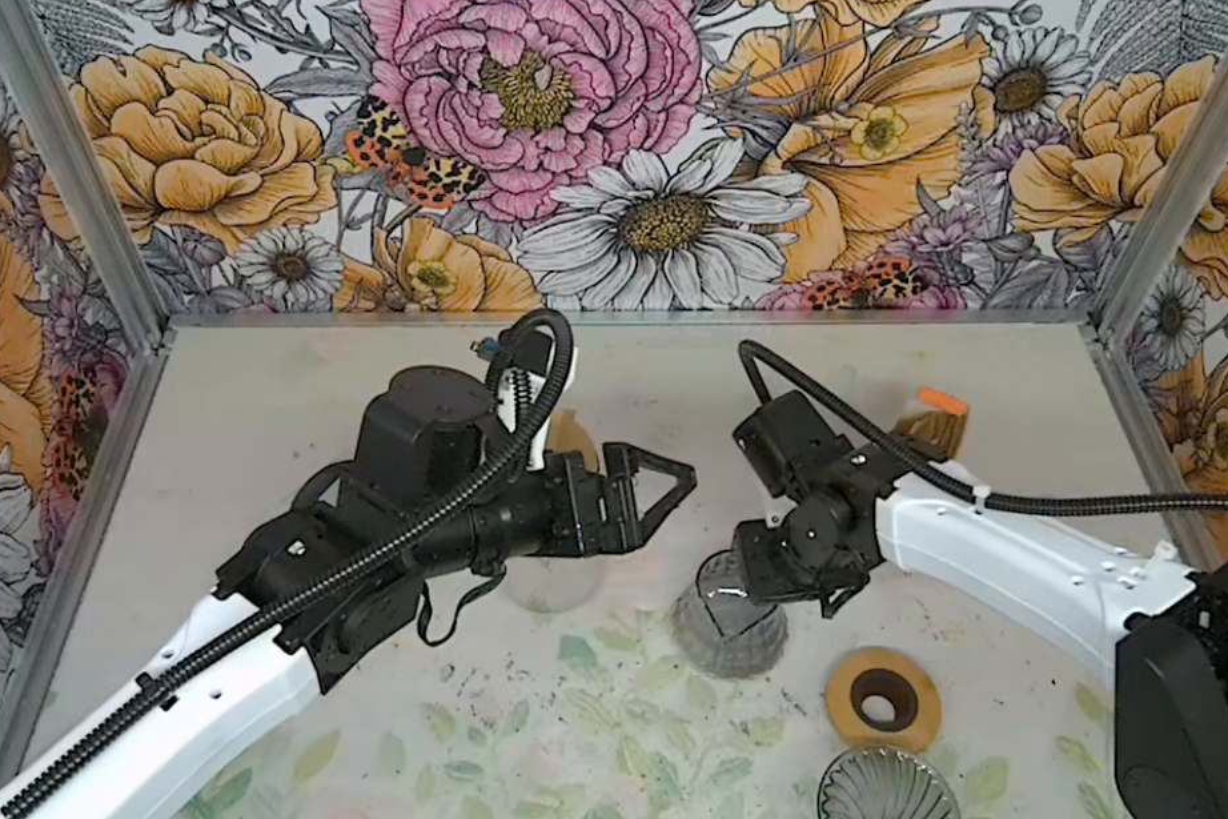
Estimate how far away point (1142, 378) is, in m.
1.242
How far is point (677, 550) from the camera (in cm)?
103.7
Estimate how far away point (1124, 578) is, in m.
0.524
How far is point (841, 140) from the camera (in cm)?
110.3
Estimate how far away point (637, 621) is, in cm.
97.9
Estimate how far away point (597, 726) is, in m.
0.913
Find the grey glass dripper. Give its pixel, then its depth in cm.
(889, 813), 82.9 cm
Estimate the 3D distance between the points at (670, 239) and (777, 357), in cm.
52.8
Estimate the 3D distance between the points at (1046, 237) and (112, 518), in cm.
110.2
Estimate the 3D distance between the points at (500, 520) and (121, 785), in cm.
24.1
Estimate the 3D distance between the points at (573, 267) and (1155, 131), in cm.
65.9
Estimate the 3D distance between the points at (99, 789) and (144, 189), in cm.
87.6
